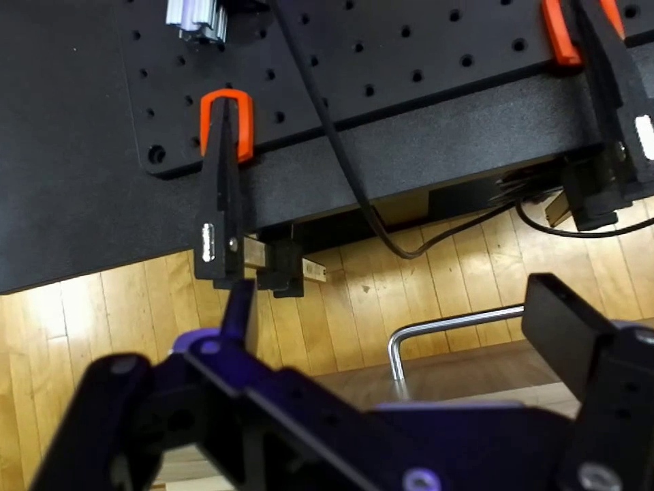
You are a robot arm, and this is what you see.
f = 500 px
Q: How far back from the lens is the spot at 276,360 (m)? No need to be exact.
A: 1.05 m
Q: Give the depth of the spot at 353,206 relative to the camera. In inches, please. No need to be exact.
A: 11 in
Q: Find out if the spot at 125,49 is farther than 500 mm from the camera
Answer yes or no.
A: no
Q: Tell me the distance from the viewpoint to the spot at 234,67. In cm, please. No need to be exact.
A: 28 cm
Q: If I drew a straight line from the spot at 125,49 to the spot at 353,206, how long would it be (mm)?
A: 165 mm
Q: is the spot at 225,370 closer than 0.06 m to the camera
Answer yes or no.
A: no
